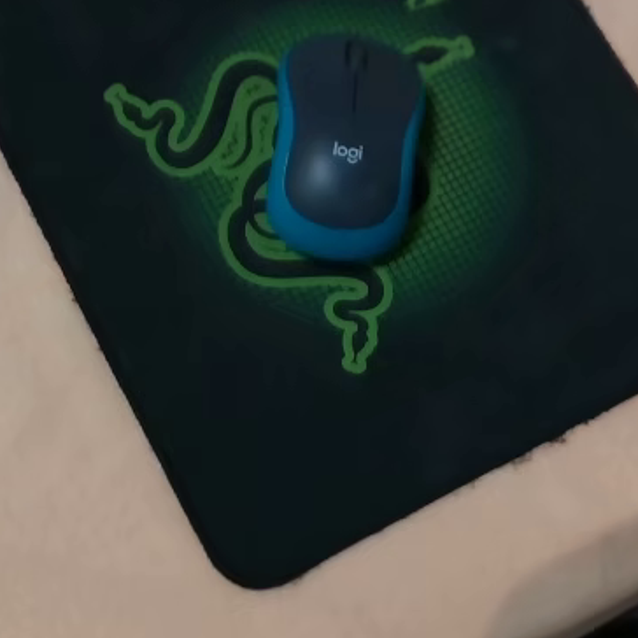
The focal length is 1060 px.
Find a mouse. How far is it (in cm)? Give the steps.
Location: (349, 90)
Edges: (335, 259), (356, 38)
Apparent size = √((356 − 335)² + (259 − 38)²) = 222 px
Physical size ≈ 8.8 cm
Depth = focal length × physical size ÷ apparent size = 1060 × 8.8 ÷ 222 = 42.0 cm
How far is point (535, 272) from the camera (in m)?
0.423
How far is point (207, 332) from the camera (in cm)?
40.5
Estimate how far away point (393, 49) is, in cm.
42.1
